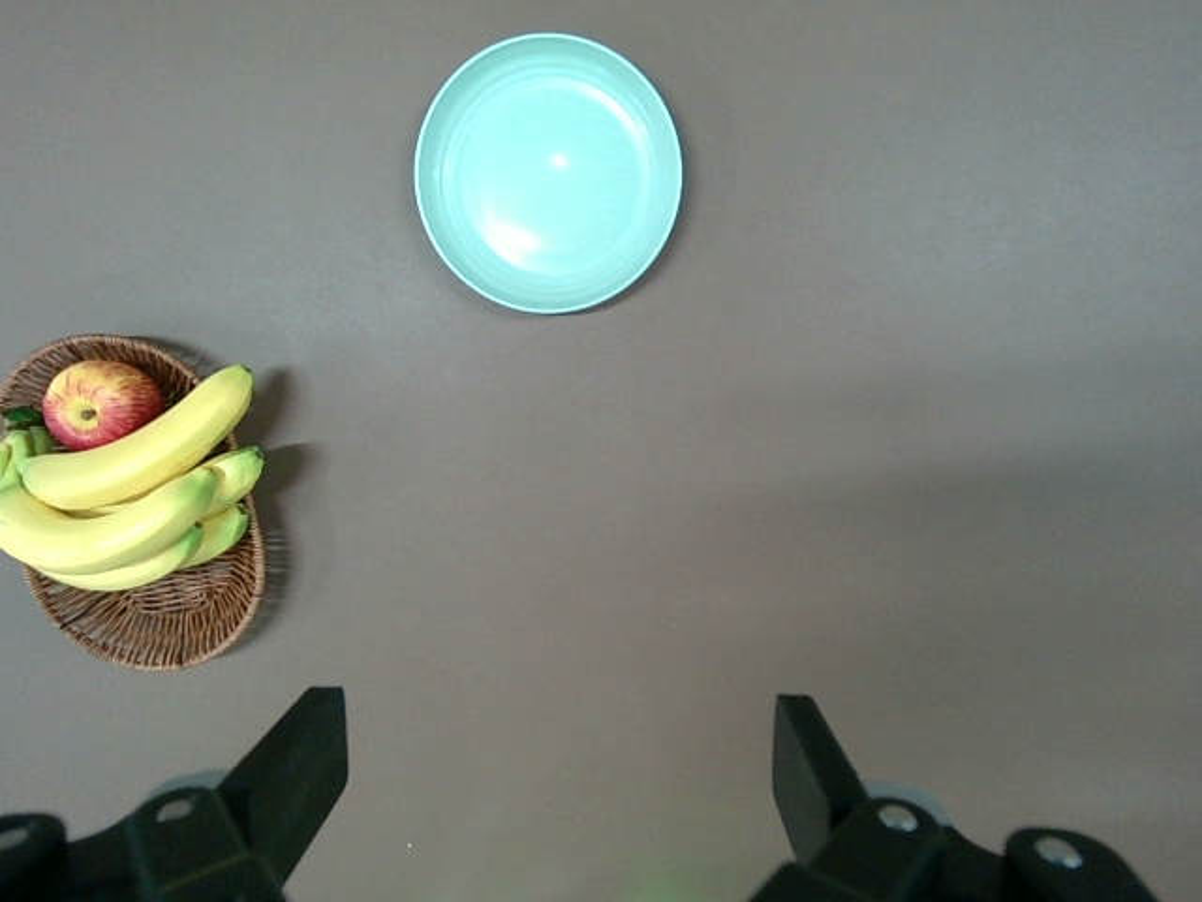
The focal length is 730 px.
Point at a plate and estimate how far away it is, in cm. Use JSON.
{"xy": [547, 171], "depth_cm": 55.4}
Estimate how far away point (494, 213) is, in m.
0.559
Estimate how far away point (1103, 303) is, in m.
0.563
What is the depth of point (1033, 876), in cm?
9.1
